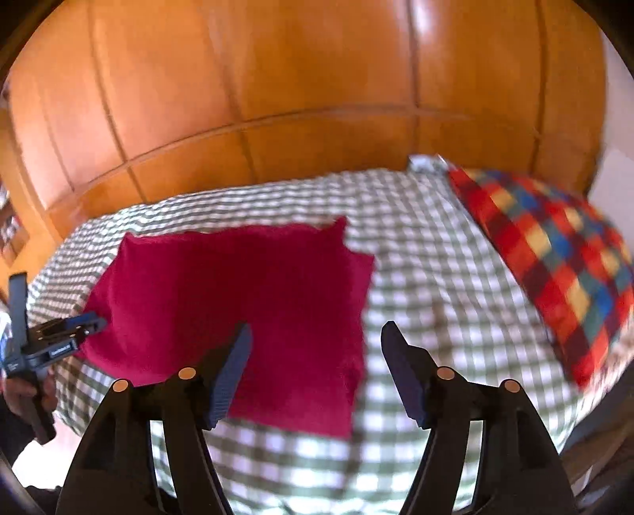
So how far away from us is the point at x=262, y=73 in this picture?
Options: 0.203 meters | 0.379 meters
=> 0.379 meters
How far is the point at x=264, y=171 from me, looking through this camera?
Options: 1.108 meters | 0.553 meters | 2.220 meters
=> 0.553 meters
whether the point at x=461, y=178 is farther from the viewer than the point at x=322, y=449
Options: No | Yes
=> Yes
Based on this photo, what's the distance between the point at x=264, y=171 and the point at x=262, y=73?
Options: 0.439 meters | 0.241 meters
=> 0.241 meters
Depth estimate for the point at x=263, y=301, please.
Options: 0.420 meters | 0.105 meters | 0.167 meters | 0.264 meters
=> 0.264 meters
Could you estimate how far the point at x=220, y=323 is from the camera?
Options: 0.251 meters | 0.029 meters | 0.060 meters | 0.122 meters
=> 0.251 meters
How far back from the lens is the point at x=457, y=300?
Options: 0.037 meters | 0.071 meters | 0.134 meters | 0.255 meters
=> 0.255 meters
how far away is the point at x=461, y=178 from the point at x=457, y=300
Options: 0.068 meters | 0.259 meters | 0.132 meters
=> 0.259 meters
